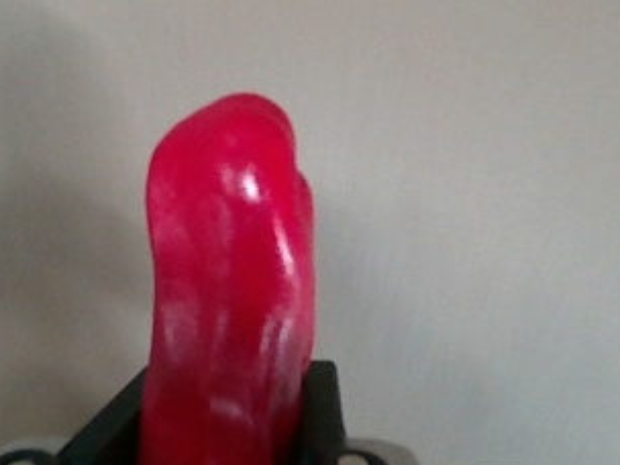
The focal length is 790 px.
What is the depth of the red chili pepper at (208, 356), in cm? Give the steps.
True span ~ 2.4 cm
Endpoints: (152, 354), (311, 362)
Span in the image = sqrt((311 - 152)**2 + (362 - 354)**2) = 159 px
Depth = focal length * true span / span in the image = 790 * 2.4 / 159 = 11.9 cm
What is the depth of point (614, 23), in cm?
24.0
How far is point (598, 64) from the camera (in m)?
0.240
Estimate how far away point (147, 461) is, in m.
0.124
